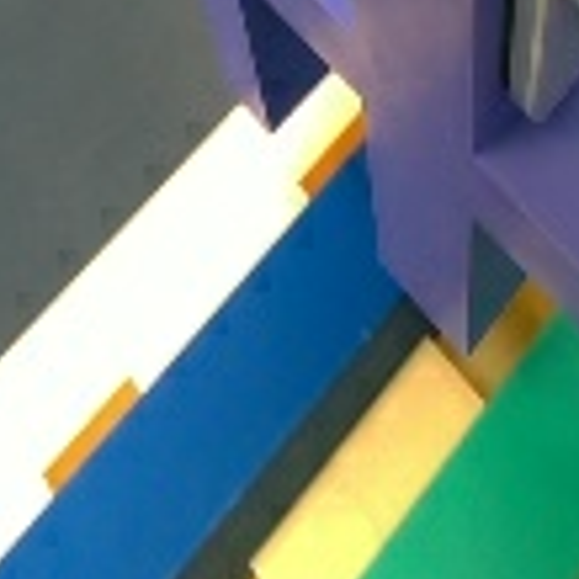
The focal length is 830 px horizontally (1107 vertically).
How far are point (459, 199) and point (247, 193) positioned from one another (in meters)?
0.13

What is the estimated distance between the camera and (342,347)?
8.78 inches

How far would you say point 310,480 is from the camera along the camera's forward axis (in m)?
0.24

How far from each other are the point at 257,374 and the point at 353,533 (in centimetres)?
4.2

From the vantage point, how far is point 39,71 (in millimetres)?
407

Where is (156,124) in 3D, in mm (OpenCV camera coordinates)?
(-58, -55, 377)

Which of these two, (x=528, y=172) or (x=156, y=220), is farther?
(x=156, y=220)

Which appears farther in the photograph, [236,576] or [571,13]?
[236,576]

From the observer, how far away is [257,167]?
0.29 m

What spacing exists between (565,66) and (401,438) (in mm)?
119

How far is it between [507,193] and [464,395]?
9.9 centimetres

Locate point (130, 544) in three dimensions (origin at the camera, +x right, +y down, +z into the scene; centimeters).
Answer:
(-3.8, 4.7, 22.1)

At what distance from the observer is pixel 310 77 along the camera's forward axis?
24.7 cm

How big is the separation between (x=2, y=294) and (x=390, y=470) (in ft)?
0.65

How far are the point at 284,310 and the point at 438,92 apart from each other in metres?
0.10

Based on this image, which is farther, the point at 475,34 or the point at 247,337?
the point at 247,337

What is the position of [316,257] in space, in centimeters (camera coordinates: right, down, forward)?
(0.8, -0.7, 23.5)

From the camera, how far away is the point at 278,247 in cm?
23.9

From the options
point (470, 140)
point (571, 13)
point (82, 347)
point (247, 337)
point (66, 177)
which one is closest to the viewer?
point (571, 13)

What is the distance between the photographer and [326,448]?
0.24 m

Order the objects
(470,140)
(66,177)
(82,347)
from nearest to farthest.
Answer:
(470,140) < (82,347) < (66,177)

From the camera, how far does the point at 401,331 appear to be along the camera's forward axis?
23.5cm

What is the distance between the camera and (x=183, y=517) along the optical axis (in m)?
0.22
